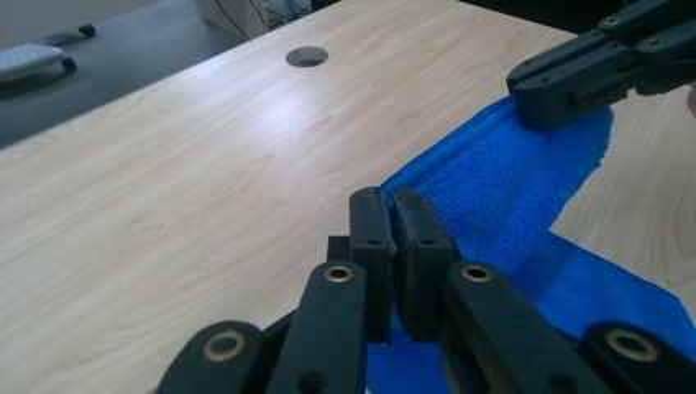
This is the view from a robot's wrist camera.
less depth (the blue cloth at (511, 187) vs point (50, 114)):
The blue cloth at (511, 187)
